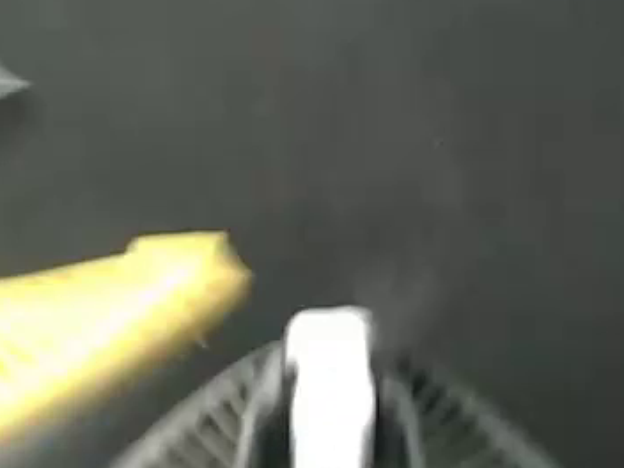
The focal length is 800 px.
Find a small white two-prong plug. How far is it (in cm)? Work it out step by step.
Location: (327, 399)
Endpoints: (289, 422), (374, 418)
Size in pixels = sqrt((374 - 289)^2 + (422 - 418)^2) = 85 px
Physical size: about 1.2 cm
Depth = focal length * physical size / size in pixels = 800 * 1.2 / 85 = 11.3 cm
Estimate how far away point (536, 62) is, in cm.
25.3
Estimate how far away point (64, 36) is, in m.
0.282
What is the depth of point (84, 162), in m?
0.262
